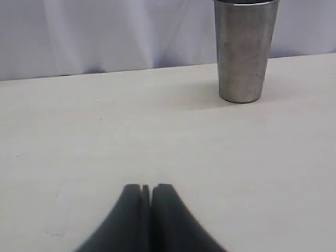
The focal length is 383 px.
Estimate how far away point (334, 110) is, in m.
0.52
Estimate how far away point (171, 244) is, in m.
0.08
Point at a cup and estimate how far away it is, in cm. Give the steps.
Position in the image: (245, 44)
Edges: (216, 45), (270, 45)
Size in pixels = 270 - 216 = 54 px
Real size ~ 7.2 cm
Depth = focal length * real size / size in pixels = 383 * 7.2 / 54 = 51.1 cm
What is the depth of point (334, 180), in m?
0.40
